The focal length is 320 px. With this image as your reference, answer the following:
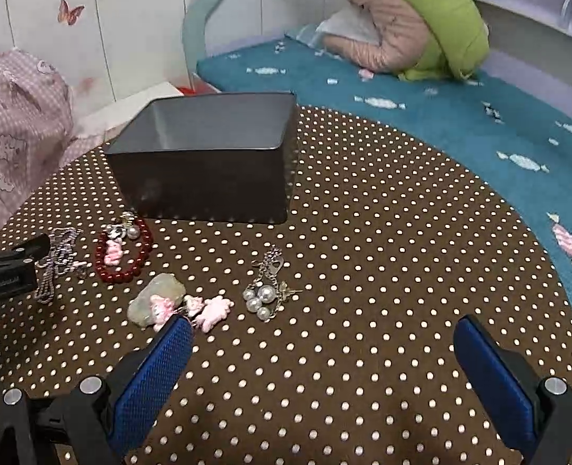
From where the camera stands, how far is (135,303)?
0.20 metres

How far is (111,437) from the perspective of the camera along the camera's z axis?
0.06m

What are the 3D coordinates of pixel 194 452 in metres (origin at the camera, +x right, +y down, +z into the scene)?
(-0.053, 0.118, 0.142)

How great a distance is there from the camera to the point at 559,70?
914 mm

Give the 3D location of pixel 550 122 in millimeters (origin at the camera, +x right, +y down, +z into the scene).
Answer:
(1046, -446, 928)

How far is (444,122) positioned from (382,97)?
0.24 m

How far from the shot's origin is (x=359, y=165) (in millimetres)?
299

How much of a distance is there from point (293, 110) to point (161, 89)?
4.283 feet

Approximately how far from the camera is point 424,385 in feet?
0.52

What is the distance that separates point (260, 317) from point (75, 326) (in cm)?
14.3

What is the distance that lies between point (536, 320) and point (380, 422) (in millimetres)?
132

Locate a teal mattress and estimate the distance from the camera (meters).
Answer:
(481, 131), 0.865 meters

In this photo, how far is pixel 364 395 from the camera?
160mm

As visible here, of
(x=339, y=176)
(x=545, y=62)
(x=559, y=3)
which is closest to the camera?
(x=339, y=176)

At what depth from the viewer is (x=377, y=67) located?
3.776 feet

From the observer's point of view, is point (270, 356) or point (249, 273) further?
point (249, 273)

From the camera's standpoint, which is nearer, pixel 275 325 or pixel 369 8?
pixel 275 325

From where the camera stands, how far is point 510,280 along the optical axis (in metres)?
0.20

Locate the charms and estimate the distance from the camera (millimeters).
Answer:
(212, 313), 196 millimeters
